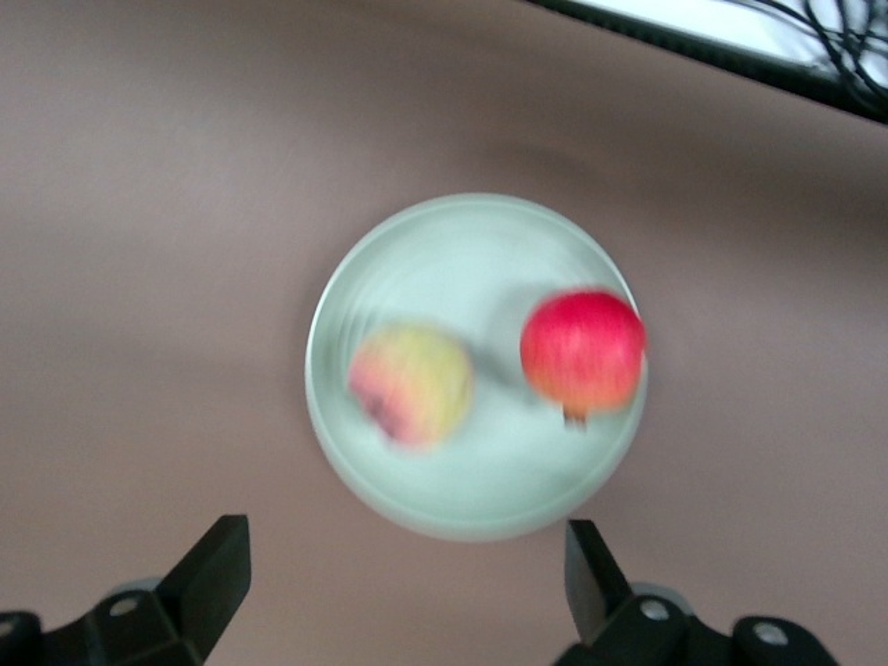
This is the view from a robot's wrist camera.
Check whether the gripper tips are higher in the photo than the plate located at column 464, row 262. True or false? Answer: False
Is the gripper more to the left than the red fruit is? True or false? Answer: True
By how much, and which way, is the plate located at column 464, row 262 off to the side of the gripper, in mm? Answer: right by 25
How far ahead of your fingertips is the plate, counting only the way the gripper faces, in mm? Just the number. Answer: 226
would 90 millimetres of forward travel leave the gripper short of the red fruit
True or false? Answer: True
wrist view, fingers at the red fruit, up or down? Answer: up
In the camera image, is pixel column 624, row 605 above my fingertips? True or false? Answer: False
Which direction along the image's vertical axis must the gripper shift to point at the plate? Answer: up
